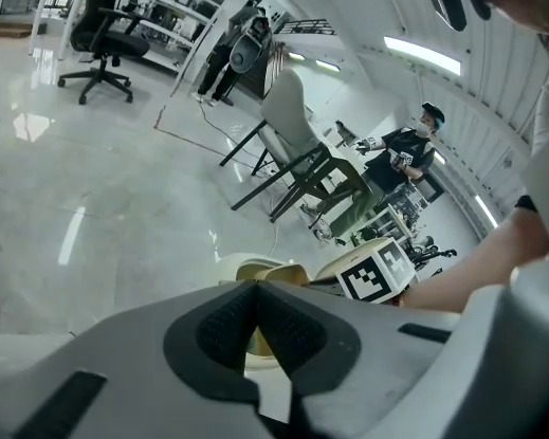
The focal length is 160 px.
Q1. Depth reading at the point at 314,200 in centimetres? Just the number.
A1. 214.3

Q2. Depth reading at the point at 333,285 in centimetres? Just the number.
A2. 27.0

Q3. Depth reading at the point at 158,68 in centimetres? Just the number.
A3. 149.0

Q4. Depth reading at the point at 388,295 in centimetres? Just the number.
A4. 17.1

